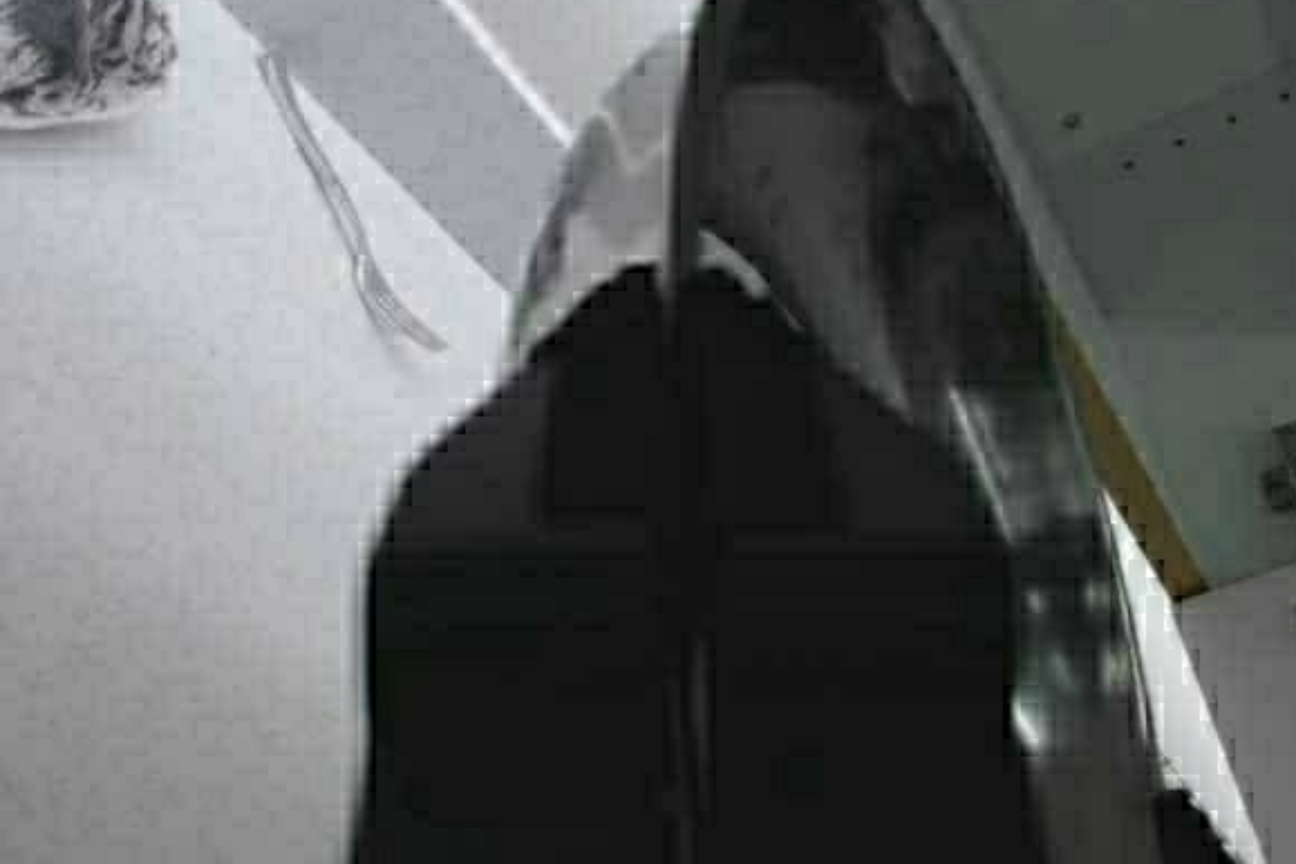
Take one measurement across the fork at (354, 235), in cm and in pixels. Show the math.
Physical size ≈ 15.2 cm
Opposite edges: (258, 66), (414, 341)
Size in the image = √((414 − 258)² + (341 − 66)²) = 316 px
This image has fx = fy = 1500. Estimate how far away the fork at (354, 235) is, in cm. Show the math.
Depth = focal length × physical size ÷ size in the image = 1500 × 15.2 ÷ 316 = 72.2 cm
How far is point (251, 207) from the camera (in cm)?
67.0
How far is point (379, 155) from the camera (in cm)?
79.1
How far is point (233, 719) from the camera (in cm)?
53.9
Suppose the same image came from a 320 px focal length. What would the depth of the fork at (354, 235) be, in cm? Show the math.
Depth = focal length × physical size ÷ size in the image = 320 × 15.2 ÷ 316 = 15.4 cm
